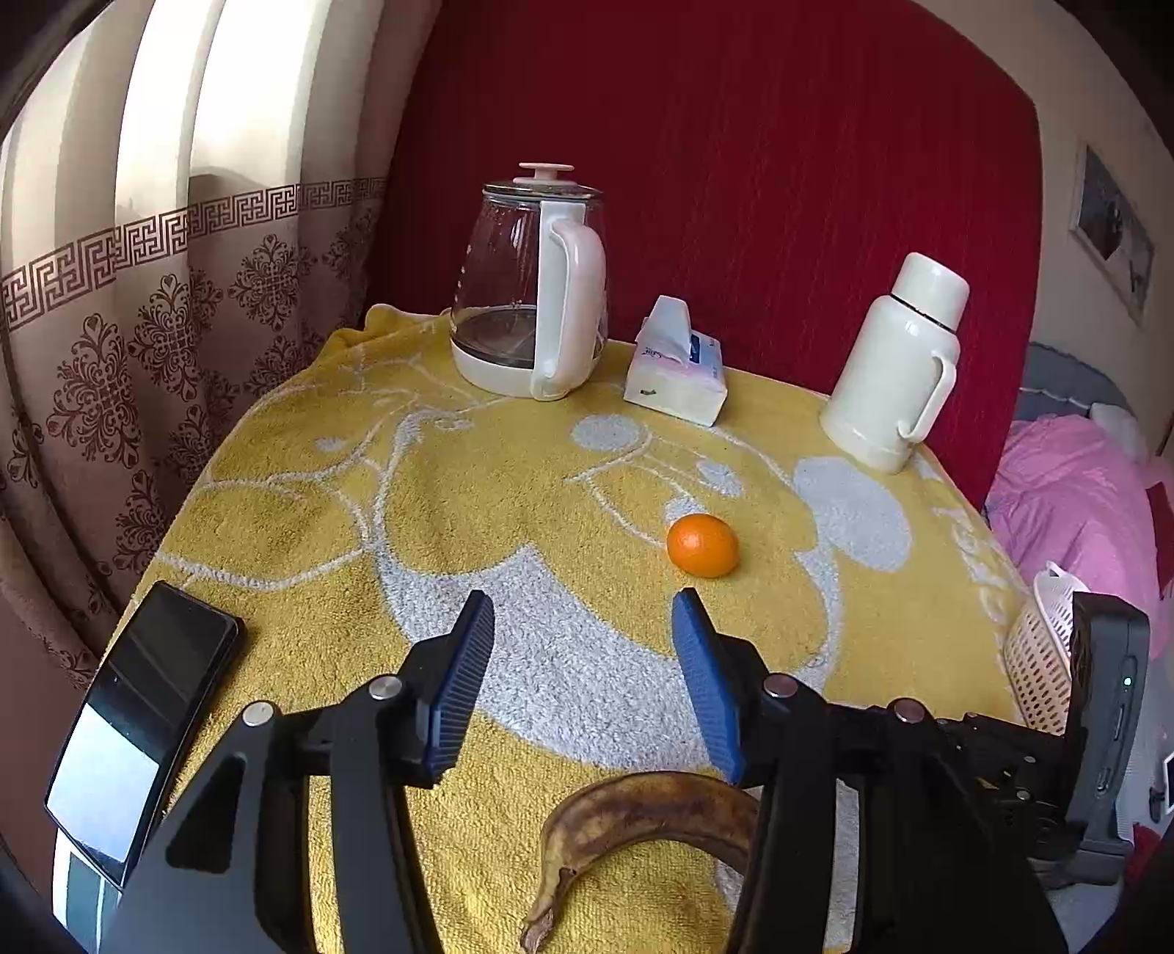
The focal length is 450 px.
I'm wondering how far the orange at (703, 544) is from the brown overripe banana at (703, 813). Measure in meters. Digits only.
0.152
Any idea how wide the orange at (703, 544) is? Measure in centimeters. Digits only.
4.4
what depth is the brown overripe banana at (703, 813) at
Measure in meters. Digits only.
0.136
